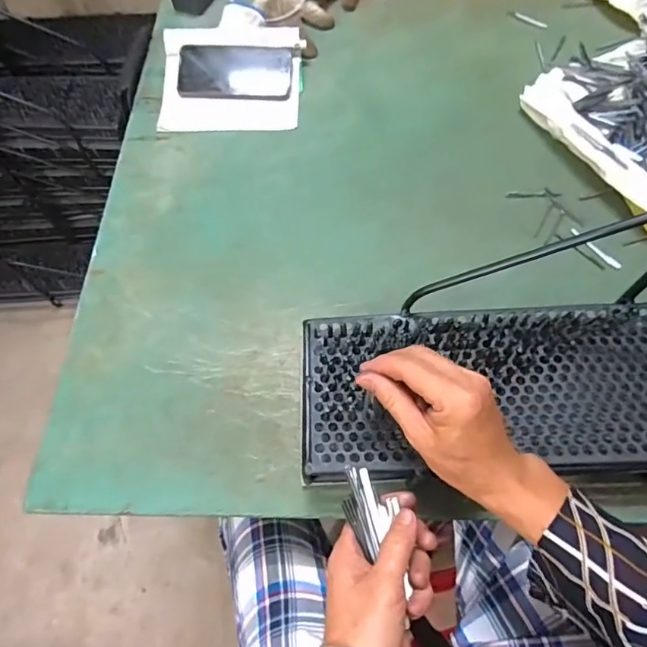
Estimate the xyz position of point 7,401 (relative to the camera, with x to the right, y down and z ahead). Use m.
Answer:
(-0.752, 0.185, 1.136)

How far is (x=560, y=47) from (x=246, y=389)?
0.680 m

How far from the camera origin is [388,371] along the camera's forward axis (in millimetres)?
337

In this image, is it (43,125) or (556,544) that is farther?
(43,125)

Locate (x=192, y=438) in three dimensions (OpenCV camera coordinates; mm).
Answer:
(-129, 113, 469)

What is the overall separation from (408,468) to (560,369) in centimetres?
16.2

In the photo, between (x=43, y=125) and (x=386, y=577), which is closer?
(x=386, y=577)

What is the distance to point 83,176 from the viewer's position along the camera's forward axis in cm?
111.1

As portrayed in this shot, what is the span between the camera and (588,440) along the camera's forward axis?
1.285 feet

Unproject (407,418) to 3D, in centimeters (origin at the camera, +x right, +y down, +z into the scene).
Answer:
(5.9, 6.6, 33.3)

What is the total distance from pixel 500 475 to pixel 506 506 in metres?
0.021

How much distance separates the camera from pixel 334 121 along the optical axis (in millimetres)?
672

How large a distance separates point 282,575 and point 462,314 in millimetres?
327

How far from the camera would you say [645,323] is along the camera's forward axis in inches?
17.32

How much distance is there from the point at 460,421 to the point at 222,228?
1.349 ft

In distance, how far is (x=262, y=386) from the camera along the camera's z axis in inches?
19.46

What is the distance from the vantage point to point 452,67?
0.694 m

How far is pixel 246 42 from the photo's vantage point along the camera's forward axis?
28.07 inches

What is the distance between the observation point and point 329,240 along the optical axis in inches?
23.81

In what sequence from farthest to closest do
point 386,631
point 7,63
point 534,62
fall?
point 7,63 → point 534,62 → point 386,631

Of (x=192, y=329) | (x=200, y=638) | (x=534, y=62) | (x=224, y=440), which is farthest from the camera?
(x=200, y=638)

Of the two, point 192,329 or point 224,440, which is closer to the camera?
point 224,440

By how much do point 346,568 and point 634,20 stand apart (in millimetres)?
845
